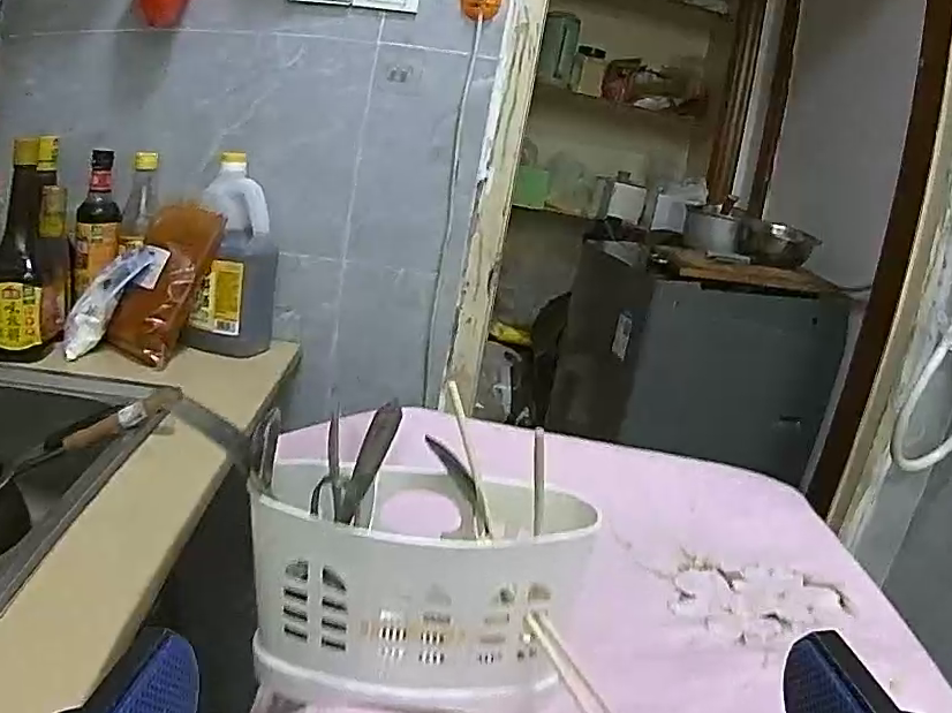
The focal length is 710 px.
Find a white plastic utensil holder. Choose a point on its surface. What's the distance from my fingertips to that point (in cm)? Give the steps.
Where the fingertips would meet: at (489, 620), depth ≈ 13.1 cm
White plastic utensil holder: at (377, 617), depth ≈ 36.1 cm
Forward = object depth − fingertip depth = 36.1 − 13.1 = 23.0 cm
Right of the fingertips ≈ -5.9 cm
Down from the fingertips ≈ 6.1 cm
Straight-line distance = √(forward² + right² + down²) = √(23.0² + (-5.9)² + 6.1²) = 24.5 cm
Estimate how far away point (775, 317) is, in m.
1.386
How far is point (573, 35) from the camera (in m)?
1.965
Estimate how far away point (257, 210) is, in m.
0.810
